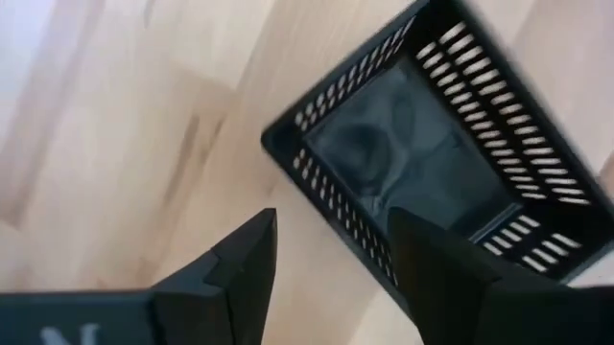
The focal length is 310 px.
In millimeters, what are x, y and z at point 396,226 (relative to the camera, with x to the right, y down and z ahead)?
(28, 17, 98)

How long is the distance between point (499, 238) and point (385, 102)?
0.112 m

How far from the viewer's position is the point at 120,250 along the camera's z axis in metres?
0.204

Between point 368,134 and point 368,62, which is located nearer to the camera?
point 368,62

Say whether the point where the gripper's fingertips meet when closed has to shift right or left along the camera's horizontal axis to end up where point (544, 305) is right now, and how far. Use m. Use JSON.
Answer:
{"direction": "right", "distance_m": 0.025}

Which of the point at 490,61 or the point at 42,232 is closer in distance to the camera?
the point at 490,61

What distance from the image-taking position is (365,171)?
7.76 inches

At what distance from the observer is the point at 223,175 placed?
0.652 ft

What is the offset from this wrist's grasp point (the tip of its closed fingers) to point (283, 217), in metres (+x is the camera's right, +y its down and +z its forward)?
(-0.025, 0.010, 0.090)

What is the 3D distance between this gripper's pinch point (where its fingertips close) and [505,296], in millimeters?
60

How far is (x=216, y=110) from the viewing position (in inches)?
7.65

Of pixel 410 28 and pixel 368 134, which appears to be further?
pixel 368 134

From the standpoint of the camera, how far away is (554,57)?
18.9 centimetres

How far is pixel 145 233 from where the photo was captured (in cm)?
20.3

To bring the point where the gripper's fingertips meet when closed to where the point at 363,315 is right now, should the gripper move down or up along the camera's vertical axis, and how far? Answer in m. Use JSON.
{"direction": "down", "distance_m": 0.076}

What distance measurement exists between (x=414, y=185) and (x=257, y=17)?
14.3cm

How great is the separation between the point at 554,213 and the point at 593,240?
2.4cm

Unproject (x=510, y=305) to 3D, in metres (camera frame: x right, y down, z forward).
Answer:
(0.035, 0.022, 0.052)

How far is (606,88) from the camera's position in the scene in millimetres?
190

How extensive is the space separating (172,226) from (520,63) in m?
0.242

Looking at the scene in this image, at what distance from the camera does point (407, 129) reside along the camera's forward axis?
194mm

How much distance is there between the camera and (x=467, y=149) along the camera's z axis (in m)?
0.196

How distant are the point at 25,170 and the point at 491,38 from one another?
278 mm

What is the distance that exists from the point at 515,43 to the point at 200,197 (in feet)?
0.718

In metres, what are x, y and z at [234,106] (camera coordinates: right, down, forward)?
(-0.045, -0.041, 0.194)
